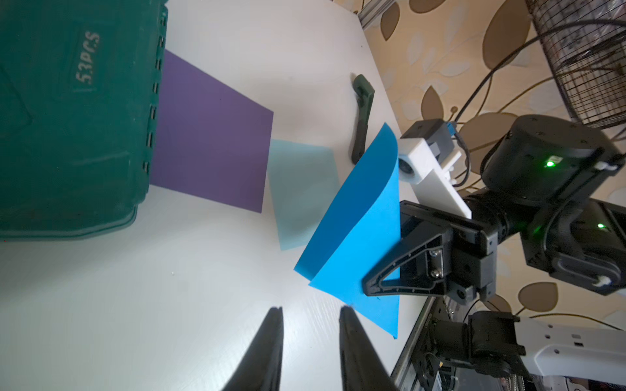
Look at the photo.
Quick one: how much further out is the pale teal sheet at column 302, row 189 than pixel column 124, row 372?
6 inches
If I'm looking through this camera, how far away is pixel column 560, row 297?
22 inches
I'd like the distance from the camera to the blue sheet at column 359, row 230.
7 inches
